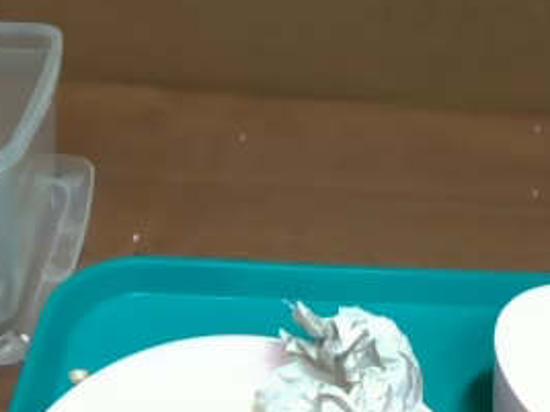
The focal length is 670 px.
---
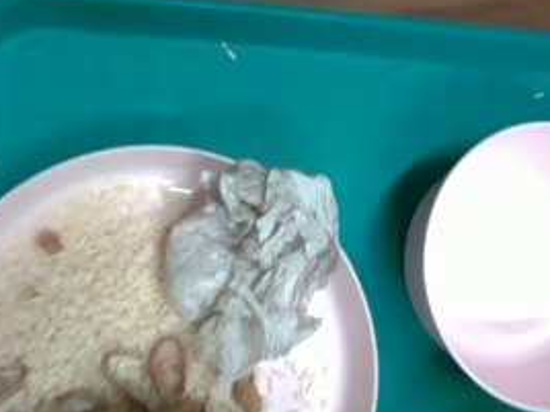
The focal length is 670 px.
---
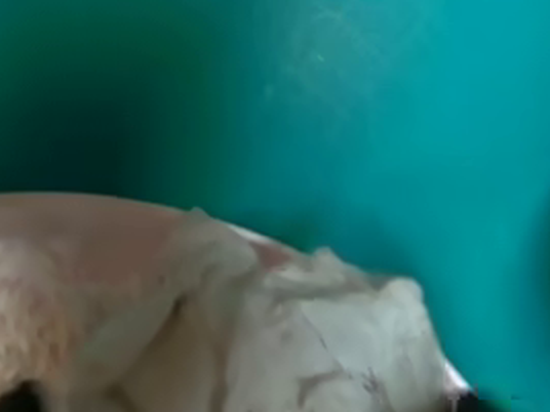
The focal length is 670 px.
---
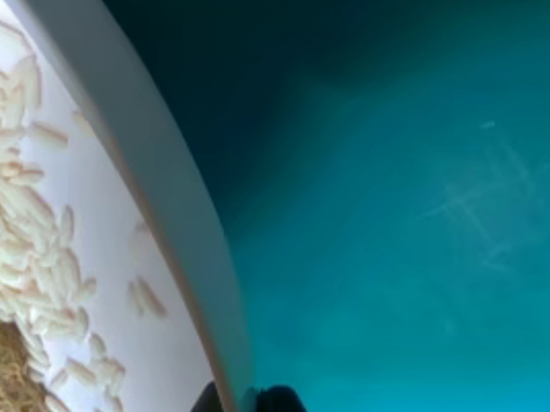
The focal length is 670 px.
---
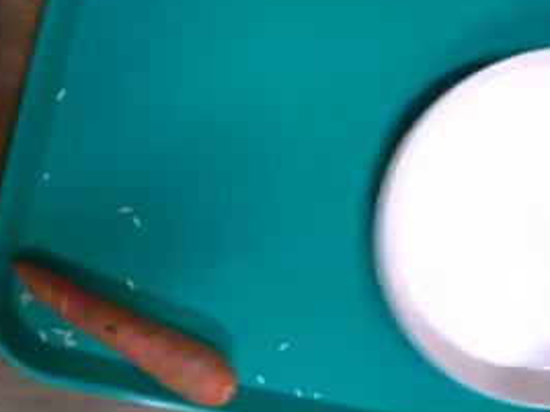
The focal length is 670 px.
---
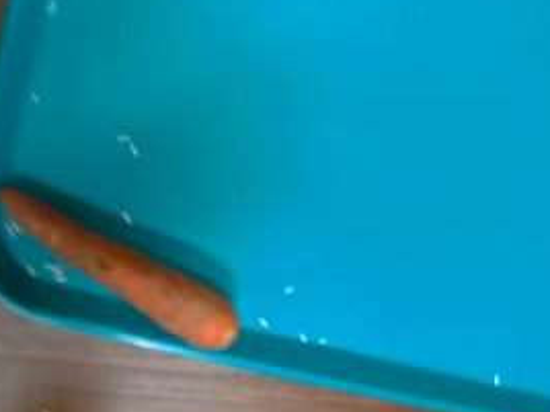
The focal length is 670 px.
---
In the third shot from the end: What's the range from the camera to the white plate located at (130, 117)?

68 mm

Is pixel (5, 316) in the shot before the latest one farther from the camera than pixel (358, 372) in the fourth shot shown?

yep

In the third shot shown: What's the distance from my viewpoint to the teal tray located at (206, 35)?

124 mm

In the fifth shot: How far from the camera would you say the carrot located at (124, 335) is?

328 mm

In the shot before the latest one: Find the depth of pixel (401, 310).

361 mm

